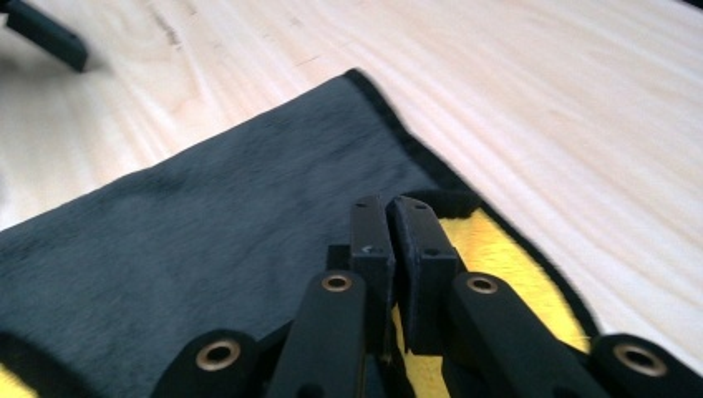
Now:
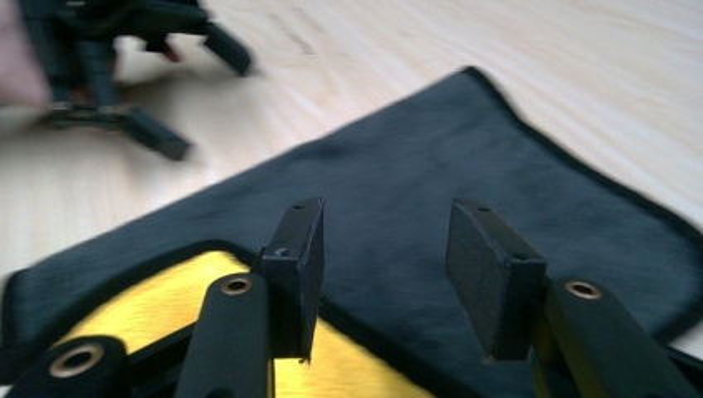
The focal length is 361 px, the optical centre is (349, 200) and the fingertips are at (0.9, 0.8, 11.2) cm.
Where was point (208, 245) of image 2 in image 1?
out of view
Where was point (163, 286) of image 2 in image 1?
out of view
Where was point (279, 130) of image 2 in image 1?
[116, 148]
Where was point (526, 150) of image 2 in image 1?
[411, 181]
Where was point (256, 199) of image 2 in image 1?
[53, 256]
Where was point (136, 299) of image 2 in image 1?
out of view
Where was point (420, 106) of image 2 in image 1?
[289, 122]
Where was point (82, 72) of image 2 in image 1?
out of view
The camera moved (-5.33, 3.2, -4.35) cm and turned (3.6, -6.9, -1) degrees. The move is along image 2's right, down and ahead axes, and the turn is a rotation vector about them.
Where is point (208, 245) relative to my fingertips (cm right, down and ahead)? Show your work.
Same point in image 1: out of view, so can't triangulate
Depth ≈ 18.1 cm
Right of the camera = (x − centre x) × depth ÷ focal length = (208 − 349) × 18.1 ÷ 361 = -7.1 cm
Down from the camera = (y − centre y) × depth ÷ focal length = (245 − 200) × 18.1 ÷ 361 = 2.3 cm
From the fingertips = (right, down, depth) − fingertips = (-7.1, 2.3, 18.1) − (0.9, 0.8, 11.2) = (-8.0, 1.5, 6.9) cm
Between the fingers? no
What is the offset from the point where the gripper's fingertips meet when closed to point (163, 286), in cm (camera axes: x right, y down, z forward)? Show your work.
Same point in image 1: out of view, so can't triangulate
Depth ≈ 16.5 cm
Right of the camera = (x − centre x) × depth ÷ focal length = (163 − 349) × 16.5 ÷ 361 = -8.5 cm
Down from the camera = (y − centre y) × depth ÷ focal length = (286 − 200) × 16.5 ÷ 361 = 3.9 cm
From the fingertips = (right, down, depth) − fingertips = (-8.5, 3.9, 16.5) − (0.9, 0.8, 11.2) = (-9.4, 3.1, 5.3) cm
Between the fingers? no
